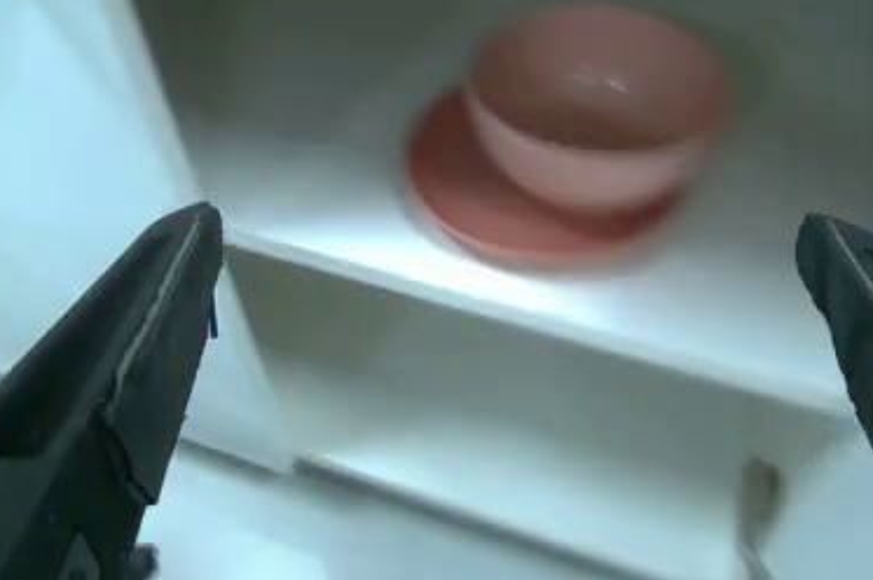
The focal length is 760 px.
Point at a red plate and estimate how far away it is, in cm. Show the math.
Position in the image: (504, 225)
Edges: (411, 146), (629, 248)
Apparent span = √((629 − 411)² + (248 − 146)²) = 241 px
Actual span ≈ 15.1 cm
Distance = focal length × actual span / apparent span = 760 × 15.1 / 241 = 47.6 cm
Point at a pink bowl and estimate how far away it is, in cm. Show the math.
Position in the image: (593, 85)
Edges: (475, 58), (705, 150)
Apparent span = √((705 − 475)² + (150 − 58)²) = 248 px
Actual span ≈ 14.7 cm
Distance = focal length × actual span / apparent span = 760 × 14.7 / 248 = 45.0 cm
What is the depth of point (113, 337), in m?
0.10
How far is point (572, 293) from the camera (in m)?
0.43
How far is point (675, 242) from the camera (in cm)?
45.6
